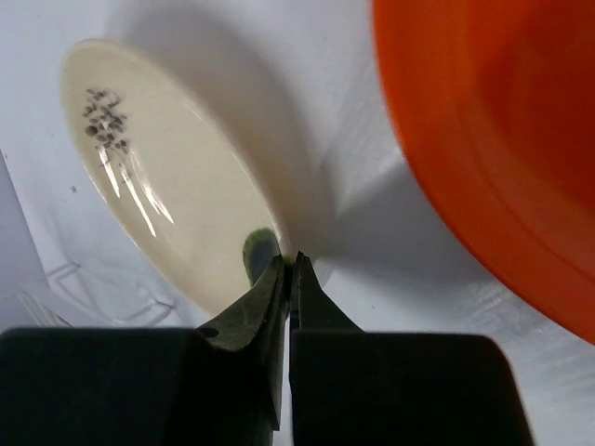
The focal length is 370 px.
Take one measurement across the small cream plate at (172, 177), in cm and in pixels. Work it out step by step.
True size ≈ 12.2 cm
Edge pixels: (69, 52), (242, 261)
Size in pixels = sqrt((242 - 69)^2 + (261 - 52)^2) = 271 px
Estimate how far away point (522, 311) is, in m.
0.106
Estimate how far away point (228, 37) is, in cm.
12.8
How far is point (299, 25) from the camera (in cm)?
10.9
